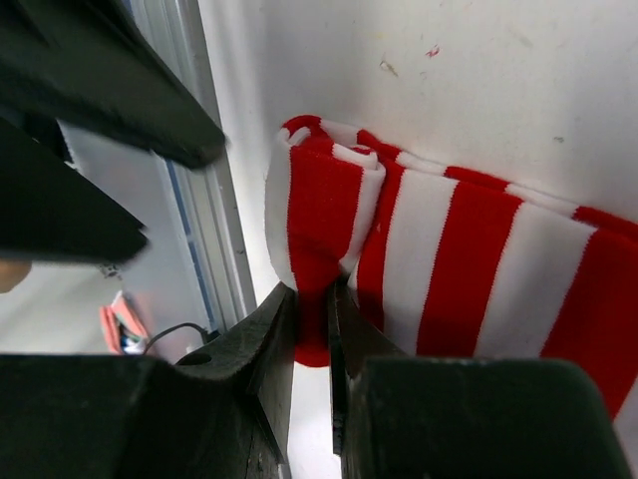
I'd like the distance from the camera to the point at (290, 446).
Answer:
30.1 cm
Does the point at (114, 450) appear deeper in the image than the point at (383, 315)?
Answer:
Nope
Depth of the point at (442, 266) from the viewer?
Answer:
10.3 cm
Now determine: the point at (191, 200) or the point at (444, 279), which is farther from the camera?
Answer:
The point at (191, 200)
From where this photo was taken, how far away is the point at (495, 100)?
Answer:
8.8 cm
